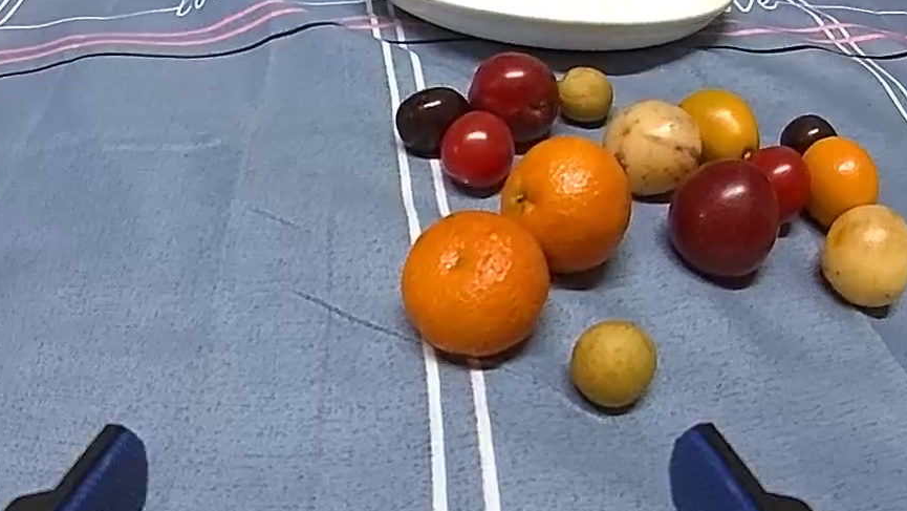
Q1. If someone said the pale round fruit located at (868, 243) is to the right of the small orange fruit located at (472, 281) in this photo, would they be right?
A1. yes

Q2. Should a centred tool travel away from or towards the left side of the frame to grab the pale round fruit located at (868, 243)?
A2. away from

